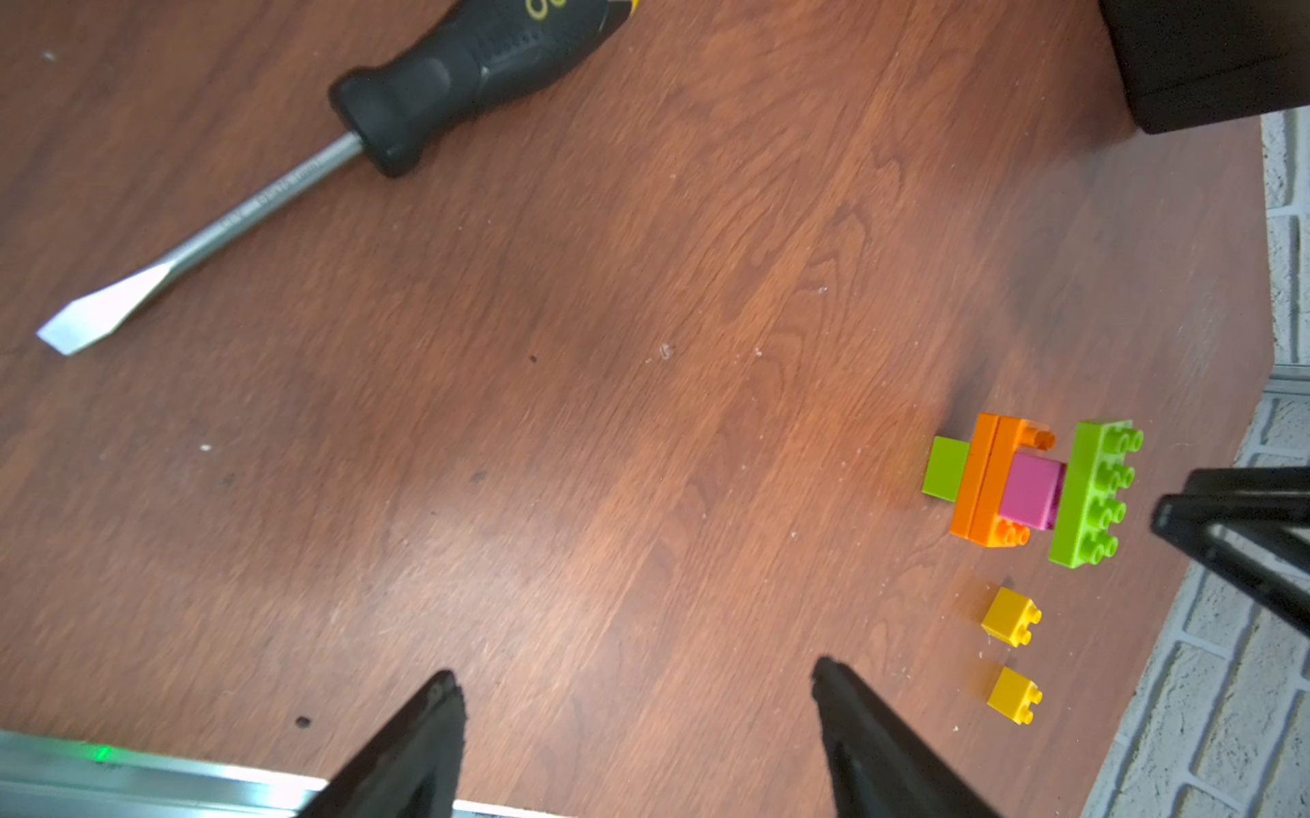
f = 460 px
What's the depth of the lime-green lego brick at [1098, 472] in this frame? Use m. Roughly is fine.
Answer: 0.22 m
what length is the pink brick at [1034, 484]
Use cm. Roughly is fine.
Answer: 3 cm
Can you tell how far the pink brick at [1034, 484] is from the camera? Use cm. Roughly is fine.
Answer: 23 cm
